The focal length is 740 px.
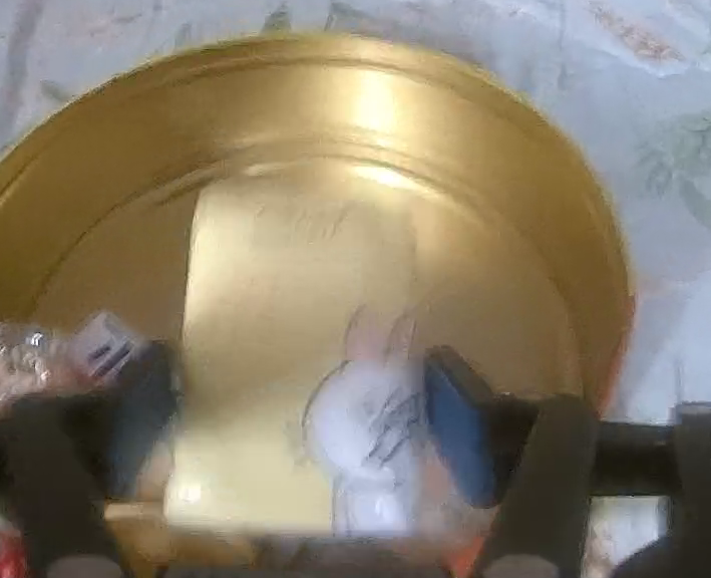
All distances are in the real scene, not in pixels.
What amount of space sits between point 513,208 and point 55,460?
0.962 feet

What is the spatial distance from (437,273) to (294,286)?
0.757 ft

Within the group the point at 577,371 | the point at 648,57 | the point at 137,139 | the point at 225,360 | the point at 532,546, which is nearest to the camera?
the point at 532,546

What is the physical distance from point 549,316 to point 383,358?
0.218 metres

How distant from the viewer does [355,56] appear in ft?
1.135

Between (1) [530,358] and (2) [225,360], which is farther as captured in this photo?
(1) [530,358]

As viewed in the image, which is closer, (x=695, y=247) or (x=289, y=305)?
(x=289, y=305)

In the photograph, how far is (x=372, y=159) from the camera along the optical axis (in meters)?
0.379

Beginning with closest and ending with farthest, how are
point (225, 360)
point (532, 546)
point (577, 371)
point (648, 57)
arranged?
point (532, 546) < point (225, 360) < point (577, 371) < point (648, 57)

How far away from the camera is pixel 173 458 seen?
4.96 inches

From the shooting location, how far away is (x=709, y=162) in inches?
14.71

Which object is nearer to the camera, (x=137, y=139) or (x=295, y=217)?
(x=295, y=217)

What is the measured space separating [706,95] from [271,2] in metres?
0.285

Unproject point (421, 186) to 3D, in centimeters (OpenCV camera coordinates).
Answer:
(3.4, -5.2, 37.5)

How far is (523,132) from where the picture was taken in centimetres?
31.7

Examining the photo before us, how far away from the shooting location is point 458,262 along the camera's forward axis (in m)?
0.360

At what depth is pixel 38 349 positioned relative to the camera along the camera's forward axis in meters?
0.257

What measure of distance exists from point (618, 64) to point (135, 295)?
1.006 ft

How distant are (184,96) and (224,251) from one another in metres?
0.236

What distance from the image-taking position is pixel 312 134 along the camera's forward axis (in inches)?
14.80

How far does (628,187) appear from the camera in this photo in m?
0.370

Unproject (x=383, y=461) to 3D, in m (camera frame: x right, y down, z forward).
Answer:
(0.005, 0.030, 0.127)

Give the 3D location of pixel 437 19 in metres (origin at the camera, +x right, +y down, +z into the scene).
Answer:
(0.054, -0.169, 0.449)
